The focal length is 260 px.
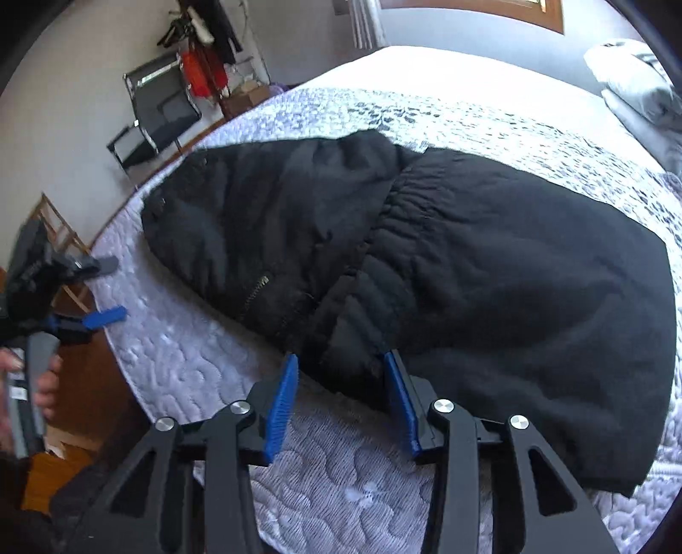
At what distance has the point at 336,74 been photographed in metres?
0.726

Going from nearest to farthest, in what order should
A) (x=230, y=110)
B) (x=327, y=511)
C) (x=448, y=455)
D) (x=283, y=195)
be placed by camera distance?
(x=448, y=455) < (x=327, y=511) < (x=283, y=195) < (x=230, y=110)

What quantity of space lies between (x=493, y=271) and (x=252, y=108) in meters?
2.389

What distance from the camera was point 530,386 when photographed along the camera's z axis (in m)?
0.095

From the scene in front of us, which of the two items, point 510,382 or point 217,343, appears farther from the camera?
point 217,343

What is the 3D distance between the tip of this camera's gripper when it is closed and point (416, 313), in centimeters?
4.5

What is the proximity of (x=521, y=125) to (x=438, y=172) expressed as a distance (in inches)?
17.00

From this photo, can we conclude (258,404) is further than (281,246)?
No

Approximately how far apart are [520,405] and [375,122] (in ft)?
1.500

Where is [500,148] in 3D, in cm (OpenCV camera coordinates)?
(24.2, -21.4, 29.9)

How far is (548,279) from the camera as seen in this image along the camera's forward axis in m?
0.105

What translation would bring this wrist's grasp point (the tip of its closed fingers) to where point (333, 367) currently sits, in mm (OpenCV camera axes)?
(-5, 2, -1)

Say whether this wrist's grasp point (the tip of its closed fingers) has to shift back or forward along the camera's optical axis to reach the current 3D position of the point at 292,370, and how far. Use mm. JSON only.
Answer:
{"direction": "back", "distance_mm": 21}

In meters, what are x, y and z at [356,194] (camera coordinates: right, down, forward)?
(0.013, -0.079, 0.205)

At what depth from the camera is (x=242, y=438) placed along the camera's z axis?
0.209 feet

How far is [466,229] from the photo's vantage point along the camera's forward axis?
0.447 feet

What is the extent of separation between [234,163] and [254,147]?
0.036 m

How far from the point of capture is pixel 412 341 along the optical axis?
12.9 cm

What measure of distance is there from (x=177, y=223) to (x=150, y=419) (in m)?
0.211

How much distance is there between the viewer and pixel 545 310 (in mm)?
102

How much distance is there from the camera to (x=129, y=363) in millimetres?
213

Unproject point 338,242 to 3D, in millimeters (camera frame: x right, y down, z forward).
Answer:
(-1, -33, 180)

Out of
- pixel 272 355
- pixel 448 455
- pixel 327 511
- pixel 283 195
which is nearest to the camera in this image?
pixel 448 455

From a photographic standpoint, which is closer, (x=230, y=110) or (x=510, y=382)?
(x=510, y=382)

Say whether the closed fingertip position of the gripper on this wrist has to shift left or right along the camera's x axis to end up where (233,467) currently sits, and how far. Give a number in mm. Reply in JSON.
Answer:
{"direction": "left", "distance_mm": 27}

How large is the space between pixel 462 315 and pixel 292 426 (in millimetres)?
128

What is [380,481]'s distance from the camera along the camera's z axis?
128mm
